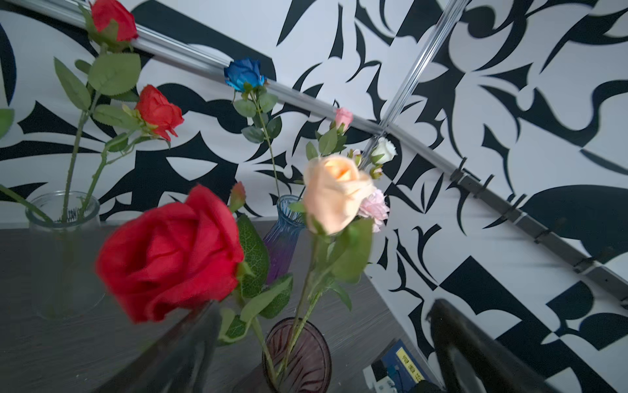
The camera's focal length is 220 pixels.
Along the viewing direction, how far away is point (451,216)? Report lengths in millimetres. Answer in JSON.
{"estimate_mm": 674}
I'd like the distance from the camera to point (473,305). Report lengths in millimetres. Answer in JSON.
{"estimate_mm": 617}
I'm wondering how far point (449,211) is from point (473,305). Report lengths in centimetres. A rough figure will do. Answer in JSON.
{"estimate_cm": 25}
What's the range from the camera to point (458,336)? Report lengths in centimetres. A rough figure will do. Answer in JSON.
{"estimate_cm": 7}
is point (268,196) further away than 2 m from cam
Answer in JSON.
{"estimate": false}
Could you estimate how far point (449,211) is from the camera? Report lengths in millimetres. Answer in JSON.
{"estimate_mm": 679}
